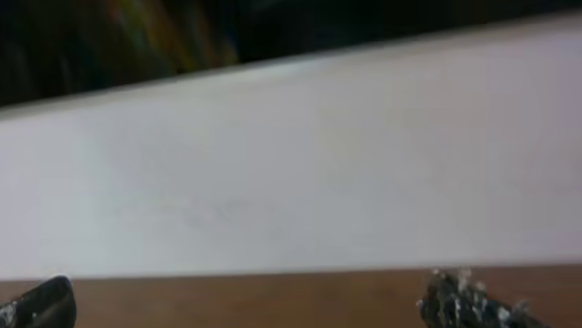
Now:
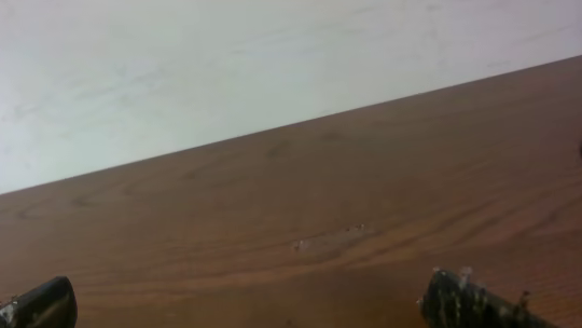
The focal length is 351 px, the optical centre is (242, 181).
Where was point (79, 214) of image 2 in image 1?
[132, 318]
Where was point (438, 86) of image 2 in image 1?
[494, 257]
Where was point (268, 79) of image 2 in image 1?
[328, 223]
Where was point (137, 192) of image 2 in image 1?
[189, 308]
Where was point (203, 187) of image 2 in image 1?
[253, 317]
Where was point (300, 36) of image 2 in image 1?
[361, 191]
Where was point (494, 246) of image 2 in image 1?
out of view
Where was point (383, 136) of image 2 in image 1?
hidden
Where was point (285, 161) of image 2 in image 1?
[336, 308]
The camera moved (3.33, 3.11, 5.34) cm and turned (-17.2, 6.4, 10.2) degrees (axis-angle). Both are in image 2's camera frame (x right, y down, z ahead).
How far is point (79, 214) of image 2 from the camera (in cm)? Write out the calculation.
Match in image 1: (132, 318)
Lens distortion: small
Without the rotation = (132, 318) rotated by (17.2, -6.4, -10.2) degrees = (114, 229)
Parallax in x = 114 - 79 = 35 px
Pixels from centre = 114 - 242 = -128 px
Depth = (focal length · move right - pixels from centre · move ahead) / parallax = (351 · 3.33 - (-128) · 5.34) / 35 = (1168.83 - (-683.52)) / 35 = 1852.35 / 35 = 52.9 cm
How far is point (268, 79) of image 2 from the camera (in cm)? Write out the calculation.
Match in image 1: (328, 223)
Lens distortion: small
Without the rotation = (328, 223) rotated by (17.2, -6.4, -10.2) degrees = (285, 105)
Parallax in y = 105 - 79 = 26 px
Pixels from centre = 105 - 181 = -76 px
Depth = (focal length · move down - pixels from centre · move ahead) / parallax = (351 · 3.11 - (-76) · 5.34) / 26 = (1091.61 - (-405.84)) / 26 = 1497.45 / 26 = 57.6 cm
